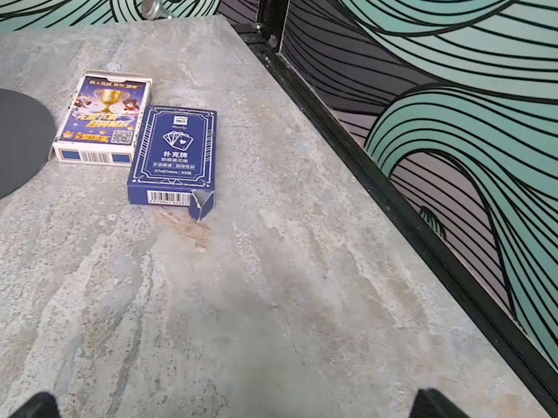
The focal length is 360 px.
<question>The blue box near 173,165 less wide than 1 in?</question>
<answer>nope</answer>
